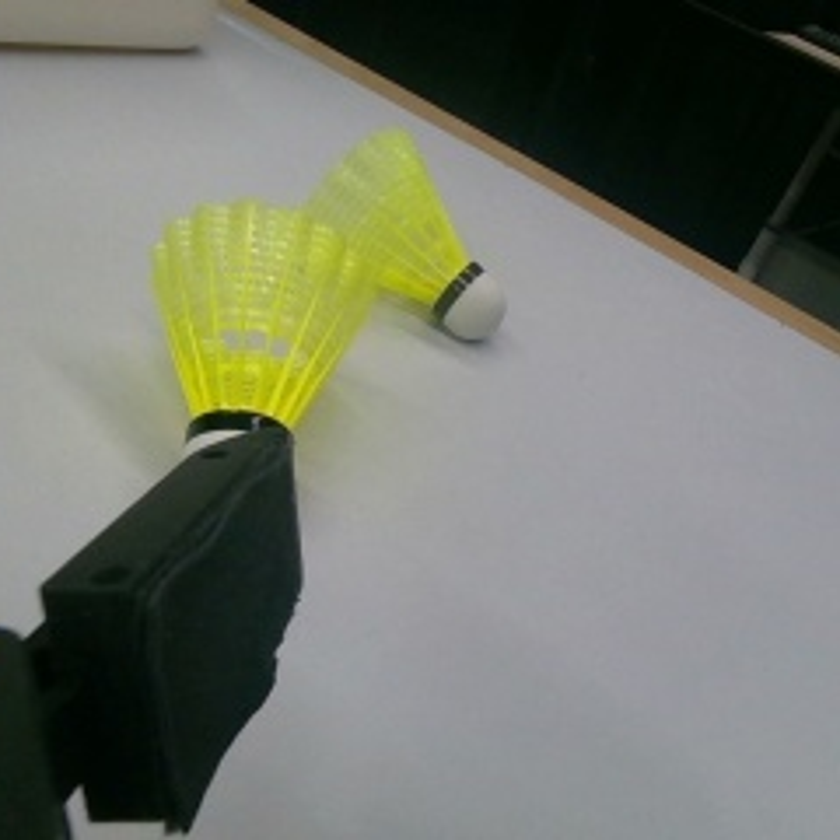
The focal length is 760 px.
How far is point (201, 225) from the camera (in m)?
0.20
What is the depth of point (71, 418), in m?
0.20
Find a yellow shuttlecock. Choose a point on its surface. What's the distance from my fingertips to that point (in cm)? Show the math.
Where the fingertips would meet: at (583, 464), depth ≈ 11.2 cm
Yellow shuttlecock: at (379, 201), depth ≈ 27.8 cm
Ahead = object depth − fingertip depth = 27.8 − 11.2 = 16.6 cm
Right of the fingertips ≈ -6.1 cm
Down from the fingertips ≈ -8.6 cm
Distance = √(ahead² + right² + down²) = √(16.6² + (-6.1)² + (-8.6)²) = 19.7 cm
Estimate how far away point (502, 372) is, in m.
0.30
